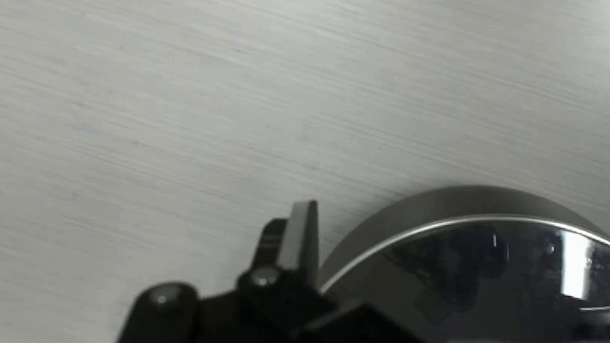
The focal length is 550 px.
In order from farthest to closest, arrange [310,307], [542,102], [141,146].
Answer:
[141,146]
[542,102]
[310,307]

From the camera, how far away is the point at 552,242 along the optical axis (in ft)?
1.164

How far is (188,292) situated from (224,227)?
12.19 inches

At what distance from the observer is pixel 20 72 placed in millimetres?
421

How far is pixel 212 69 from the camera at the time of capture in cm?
39.8

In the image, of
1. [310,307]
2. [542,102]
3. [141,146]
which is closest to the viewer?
[310,307]

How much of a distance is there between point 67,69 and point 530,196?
0.331 m

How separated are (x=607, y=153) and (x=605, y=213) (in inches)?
1.70

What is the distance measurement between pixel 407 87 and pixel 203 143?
0.152 m

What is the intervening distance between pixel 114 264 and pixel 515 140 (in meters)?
0.311

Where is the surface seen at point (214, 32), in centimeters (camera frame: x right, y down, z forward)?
(-6.2, -9.7, 39.3)

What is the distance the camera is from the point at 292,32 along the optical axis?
385 mm

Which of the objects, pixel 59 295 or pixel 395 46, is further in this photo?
pixel 59 295

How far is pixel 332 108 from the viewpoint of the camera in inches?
15.38

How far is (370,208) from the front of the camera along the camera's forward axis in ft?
1.312

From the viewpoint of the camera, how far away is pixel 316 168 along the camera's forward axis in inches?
15.76

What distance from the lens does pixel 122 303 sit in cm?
44.6

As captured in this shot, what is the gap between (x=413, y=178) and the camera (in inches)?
15.39

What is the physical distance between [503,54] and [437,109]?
0.191 feet

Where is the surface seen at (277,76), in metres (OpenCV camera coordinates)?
(-0.018, -0.067, 0.392)

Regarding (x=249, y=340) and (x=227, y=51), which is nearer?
(x=249, y=340)

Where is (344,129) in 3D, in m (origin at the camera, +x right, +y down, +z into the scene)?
(0.028, -0.030, 0.392)

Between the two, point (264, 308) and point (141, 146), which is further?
point (141, 146)
